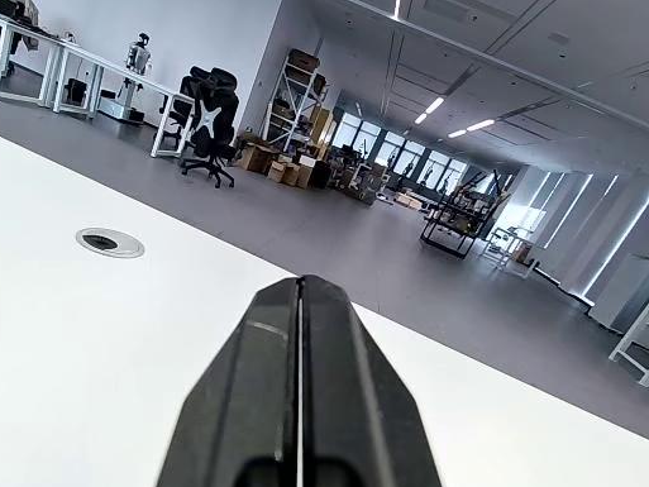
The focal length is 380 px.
If you stretched a string from the point at (501, 401) straight to the point at (211, 373), how long would it be? A rough figure will do. Tell me briefly. Answer: Roughly 40 cm.
Need depth of the point at (342, 323) from the camera. A rough figure will do. Tell me briefly. Answer: It's about 7 cm away.
What's the z-distance of the point at (614, 443) from the camera? A rough figure will do. Tell me briefly. Answer: 40 cm.
What's the distance to the point at (633, 458) from the camera position? A rough figure will do. Tell me briefly. Answer: 38 cm, roughly.
